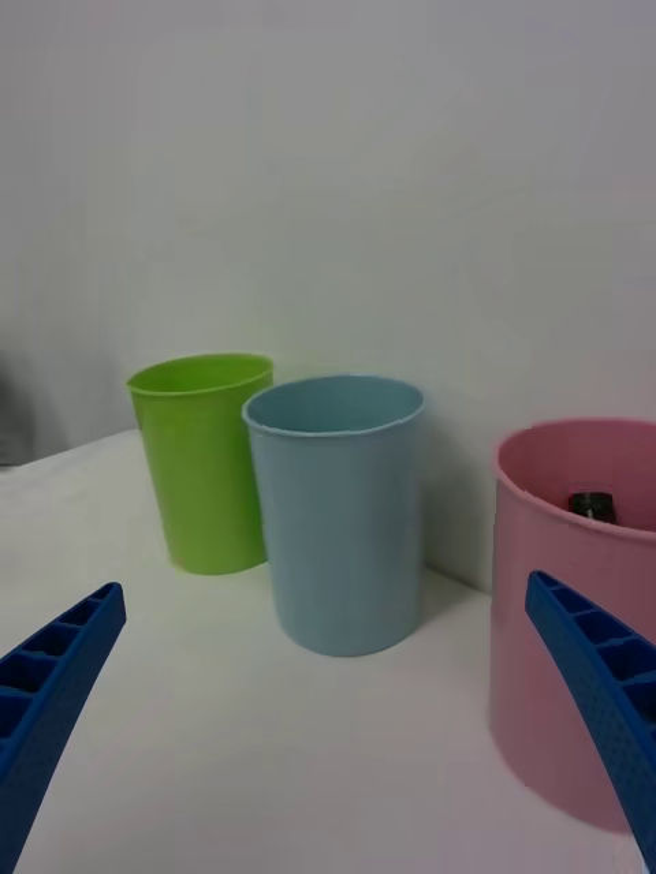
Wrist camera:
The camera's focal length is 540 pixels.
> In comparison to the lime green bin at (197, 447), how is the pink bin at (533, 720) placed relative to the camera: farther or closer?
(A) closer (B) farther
(A)
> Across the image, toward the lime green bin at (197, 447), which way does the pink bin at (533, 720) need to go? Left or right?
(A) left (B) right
(A)
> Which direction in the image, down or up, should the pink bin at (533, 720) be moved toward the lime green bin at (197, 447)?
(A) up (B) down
(A)
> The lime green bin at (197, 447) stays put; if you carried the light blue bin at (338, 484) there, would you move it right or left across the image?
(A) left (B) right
(A)
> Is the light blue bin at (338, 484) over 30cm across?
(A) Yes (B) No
(B)
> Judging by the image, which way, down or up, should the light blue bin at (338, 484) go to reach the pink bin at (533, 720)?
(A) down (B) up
(A)
